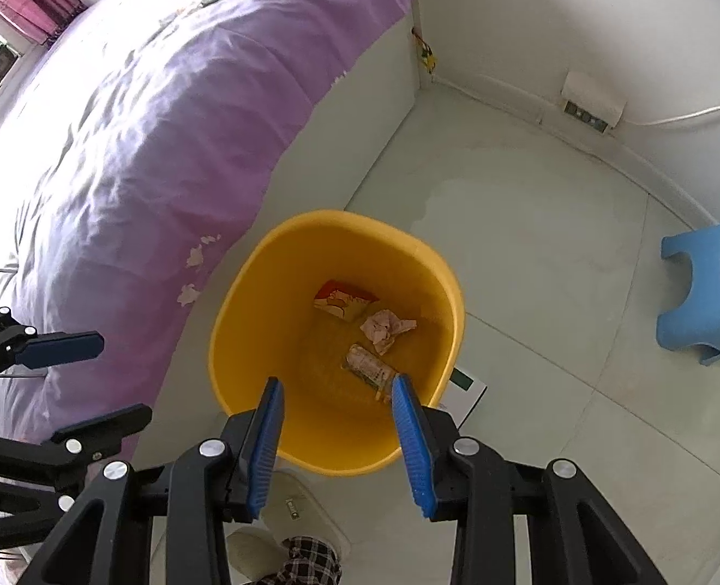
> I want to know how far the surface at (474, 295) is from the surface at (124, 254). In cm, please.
58.7 cm
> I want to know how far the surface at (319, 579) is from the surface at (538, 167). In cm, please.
94.6 cm
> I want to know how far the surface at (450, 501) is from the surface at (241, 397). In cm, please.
28.8 cm
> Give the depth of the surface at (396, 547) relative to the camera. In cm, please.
54.1 cm
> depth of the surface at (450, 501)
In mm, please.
64 mm
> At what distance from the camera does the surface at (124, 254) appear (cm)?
25.4 cm
